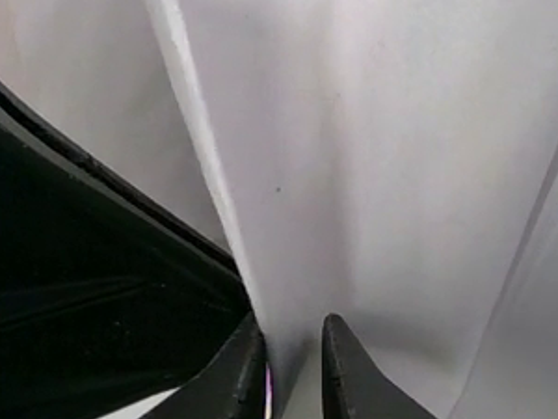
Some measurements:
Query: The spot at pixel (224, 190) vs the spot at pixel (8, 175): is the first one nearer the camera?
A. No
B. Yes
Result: A.
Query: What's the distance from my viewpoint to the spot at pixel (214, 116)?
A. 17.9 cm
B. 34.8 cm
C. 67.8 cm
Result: A.
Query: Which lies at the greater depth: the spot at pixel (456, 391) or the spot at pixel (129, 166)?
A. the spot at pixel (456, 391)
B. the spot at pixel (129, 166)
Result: B.
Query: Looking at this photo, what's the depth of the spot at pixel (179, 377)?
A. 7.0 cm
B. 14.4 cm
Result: B.
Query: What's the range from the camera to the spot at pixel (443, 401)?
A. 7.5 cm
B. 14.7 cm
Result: B.
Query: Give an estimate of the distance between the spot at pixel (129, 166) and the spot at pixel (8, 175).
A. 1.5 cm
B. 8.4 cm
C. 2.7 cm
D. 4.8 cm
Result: B.
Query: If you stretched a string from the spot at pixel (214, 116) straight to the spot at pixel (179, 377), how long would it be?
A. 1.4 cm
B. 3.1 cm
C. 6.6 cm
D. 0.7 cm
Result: C.
